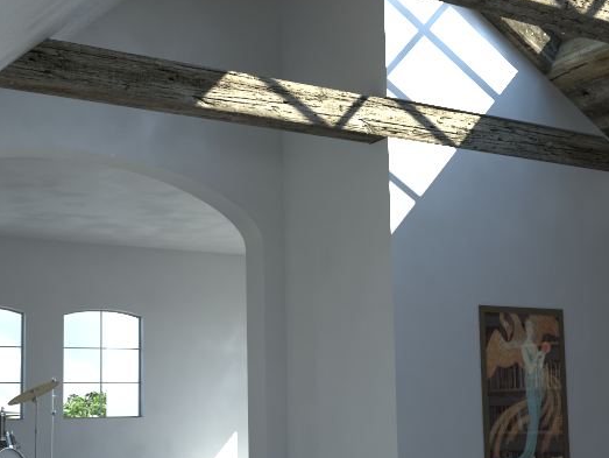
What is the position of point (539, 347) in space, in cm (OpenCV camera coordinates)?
(155, 78, 671)

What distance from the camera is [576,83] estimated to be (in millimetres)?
7050

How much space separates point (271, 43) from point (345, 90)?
0.99m

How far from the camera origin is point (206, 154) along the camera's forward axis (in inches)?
280

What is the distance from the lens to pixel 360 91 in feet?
21.8

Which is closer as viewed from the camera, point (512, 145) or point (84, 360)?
point (512, 145)

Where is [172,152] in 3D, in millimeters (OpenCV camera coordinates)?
(-877, -509, 6974)

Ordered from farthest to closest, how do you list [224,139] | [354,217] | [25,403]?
[25,403], [224,139], [354,217]

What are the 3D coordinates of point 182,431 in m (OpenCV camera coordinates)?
(-1.46, 2.41, 12.21)

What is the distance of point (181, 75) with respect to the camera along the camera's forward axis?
5672 millimetres

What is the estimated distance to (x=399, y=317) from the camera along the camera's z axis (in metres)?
6.16

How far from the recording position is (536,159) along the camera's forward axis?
6.99 meters

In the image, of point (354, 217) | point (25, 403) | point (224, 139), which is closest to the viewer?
point (354, 217)

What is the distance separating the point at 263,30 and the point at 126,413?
5999 mm

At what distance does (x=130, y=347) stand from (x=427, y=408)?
21.8ft

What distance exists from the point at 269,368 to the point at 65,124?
211 cm

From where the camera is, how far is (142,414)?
1202 centimetres

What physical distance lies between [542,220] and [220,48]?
2512 mm

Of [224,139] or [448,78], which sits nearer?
[448,78]

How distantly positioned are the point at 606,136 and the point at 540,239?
106cm

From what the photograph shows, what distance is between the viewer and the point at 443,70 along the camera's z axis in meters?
6.65

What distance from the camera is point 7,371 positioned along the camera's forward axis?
11.4 metres

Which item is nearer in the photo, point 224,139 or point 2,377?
point 224,139
